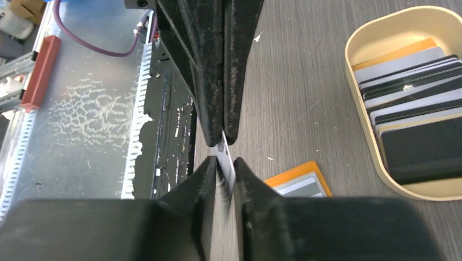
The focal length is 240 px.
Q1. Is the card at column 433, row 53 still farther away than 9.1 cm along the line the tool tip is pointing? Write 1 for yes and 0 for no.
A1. 1

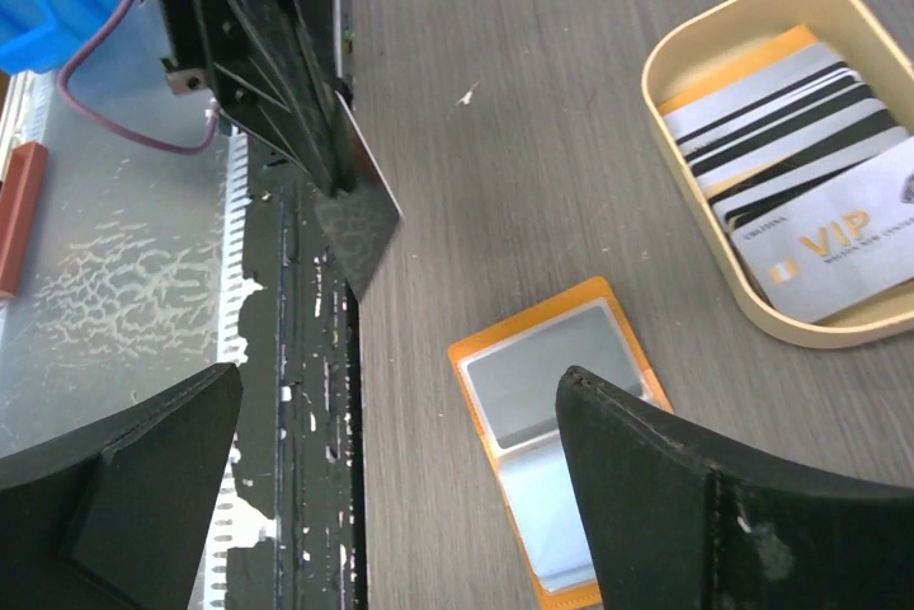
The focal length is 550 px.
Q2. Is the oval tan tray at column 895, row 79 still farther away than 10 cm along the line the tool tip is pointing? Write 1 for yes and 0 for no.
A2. 1

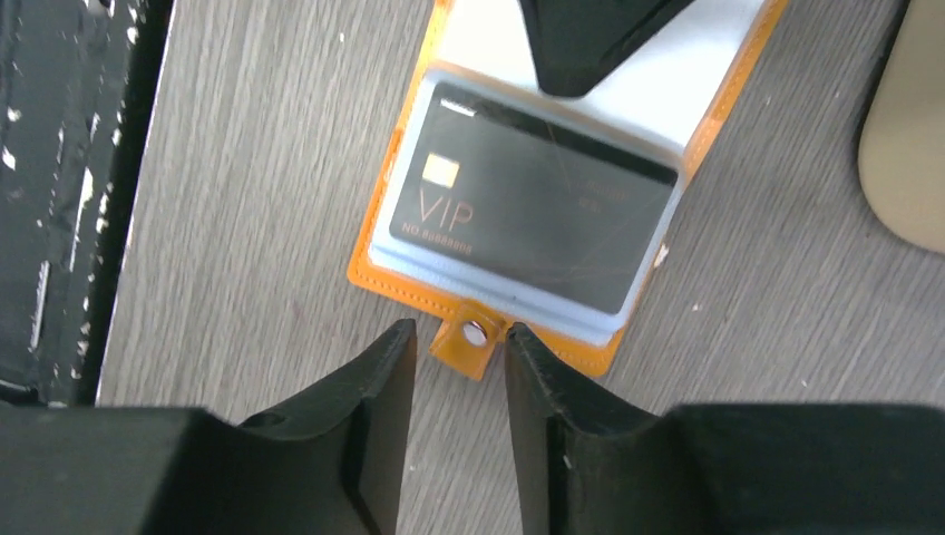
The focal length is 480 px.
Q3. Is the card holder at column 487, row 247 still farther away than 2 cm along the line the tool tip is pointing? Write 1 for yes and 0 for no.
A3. 1

